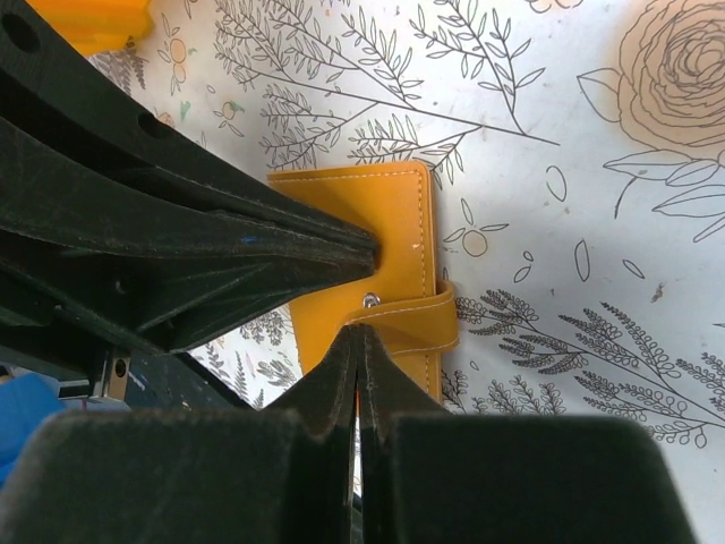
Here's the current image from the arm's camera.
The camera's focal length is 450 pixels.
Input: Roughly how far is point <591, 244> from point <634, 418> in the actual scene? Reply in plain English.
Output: The segment joining point <591, 244> and point <634, 418> has a length of 5.9 cm.
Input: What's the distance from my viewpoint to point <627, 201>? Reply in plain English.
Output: The distance from the camera to point <627, 201> is 12.2 cm.
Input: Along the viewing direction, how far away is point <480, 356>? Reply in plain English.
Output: The distance between the lens and point <480, 356> is 16.8 cm.
